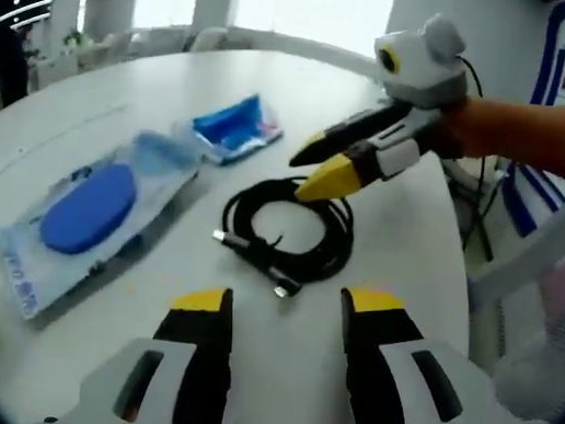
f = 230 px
Query: How far do you reckon the coil seen at (x=292, y=230) is from the surface at (x=185, y=20) in metres? No need to be exact.
Result: 3.47 m
Query: Need the closer of the surface at (x=193, y=34) and the coil seen at (x=292, y=230) to the camera.
Result: the coil seen at (x=292, y=230)
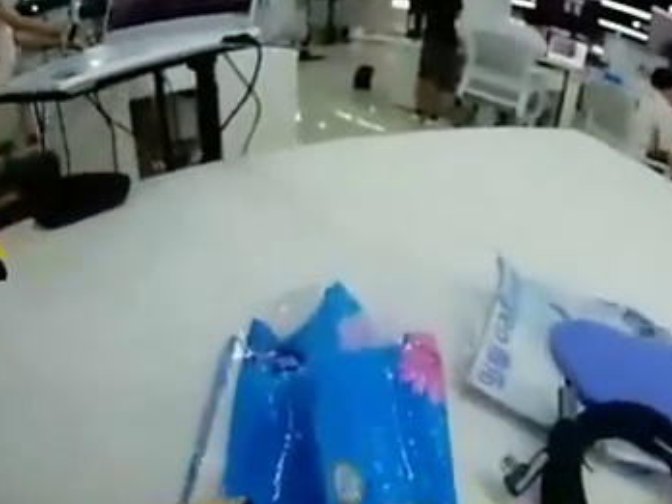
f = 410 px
Query: How far do you reckon the blue packet seen at (x=335, y=450) is from the surface at (x=338, y=172) in metres? No need to be exact.
Result: 0.33 m
Query: Need the closer of the blue packet seen at (x=335, y=450) and the surface at (x=441, y=2) to the camera.
Result: the blue packet seen at (x=335, y=450)
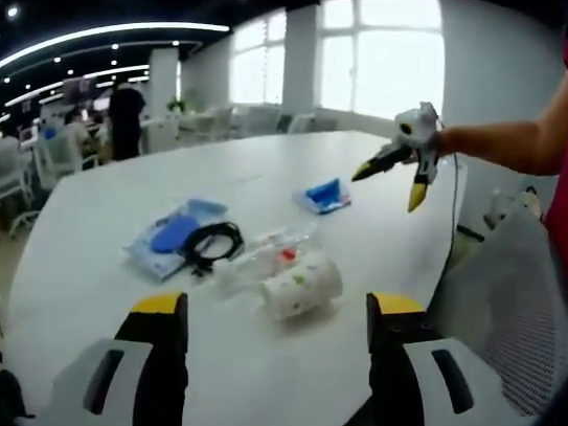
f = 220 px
Query: How far do you reckon the surface at (x=386, y=76) is from the paper cup seen at (x=300, y=283) in metres? No need to be exact.
Result: 2.63 m
Query: Need the closer of the paper cup seen at (x=300, y=283) and the white table seen at (x=120, y=197) to the camera.
Result: the paper cup
